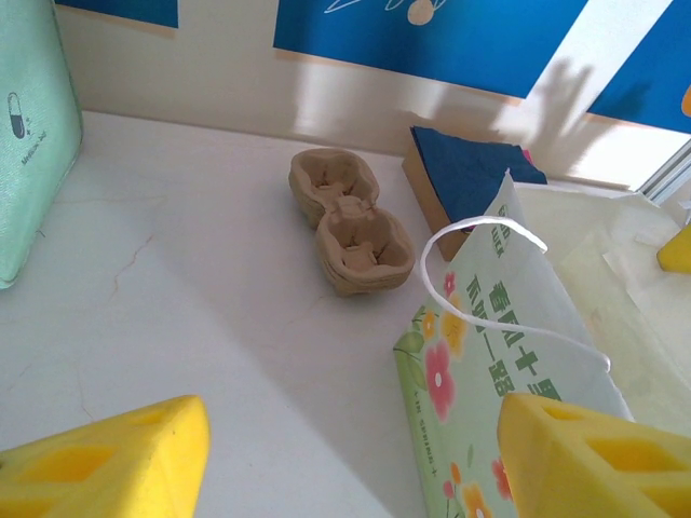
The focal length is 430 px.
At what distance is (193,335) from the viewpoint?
0.43 meters

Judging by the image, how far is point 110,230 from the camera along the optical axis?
0.48 meters

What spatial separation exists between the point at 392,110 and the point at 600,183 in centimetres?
50.2

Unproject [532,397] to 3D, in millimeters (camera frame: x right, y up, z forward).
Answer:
(38, -29, 87)

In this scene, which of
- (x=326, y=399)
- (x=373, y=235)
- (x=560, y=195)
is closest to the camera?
(x=560, y=195)

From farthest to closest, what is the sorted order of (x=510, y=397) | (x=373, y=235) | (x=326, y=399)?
(x=373, y=235)
(x=326, y=399)
(x=510, y=397)

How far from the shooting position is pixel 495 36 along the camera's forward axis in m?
0.61

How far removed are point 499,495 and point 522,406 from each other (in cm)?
24.6

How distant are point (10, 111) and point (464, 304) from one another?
422 mm

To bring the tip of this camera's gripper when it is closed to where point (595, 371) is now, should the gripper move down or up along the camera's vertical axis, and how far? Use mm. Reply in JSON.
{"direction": "down", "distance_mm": 20}

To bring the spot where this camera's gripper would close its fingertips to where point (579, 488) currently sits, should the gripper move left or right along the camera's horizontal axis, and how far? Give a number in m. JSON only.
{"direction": "right", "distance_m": 0.033}

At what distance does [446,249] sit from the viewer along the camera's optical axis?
59.1 cm

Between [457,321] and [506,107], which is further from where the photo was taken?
[506,107]

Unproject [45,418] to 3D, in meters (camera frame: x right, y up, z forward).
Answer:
(-0.252, -0.134, 0.353)

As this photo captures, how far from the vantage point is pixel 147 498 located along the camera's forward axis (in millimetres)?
68

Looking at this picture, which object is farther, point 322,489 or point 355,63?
point 355,63

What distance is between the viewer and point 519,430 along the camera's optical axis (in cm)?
8.3

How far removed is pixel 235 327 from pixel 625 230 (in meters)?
0.36

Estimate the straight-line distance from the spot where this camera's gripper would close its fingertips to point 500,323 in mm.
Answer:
194

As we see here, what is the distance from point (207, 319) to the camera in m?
0.45

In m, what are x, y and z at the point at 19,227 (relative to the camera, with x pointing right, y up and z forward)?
(-0.318, 0.030, 0.409)

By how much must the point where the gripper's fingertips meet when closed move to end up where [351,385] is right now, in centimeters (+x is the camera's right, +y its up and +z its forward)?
(0.4, -9.8, 34.8)

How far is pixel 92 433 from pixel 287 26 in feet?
1.98

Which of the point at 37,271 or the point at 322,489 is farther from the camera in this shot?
the point at 37,271

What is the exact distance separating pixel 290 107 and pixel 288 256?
27.1 cm

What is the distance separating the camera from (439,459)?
0.36m

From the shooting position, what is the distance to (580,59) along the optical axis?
65.7cm
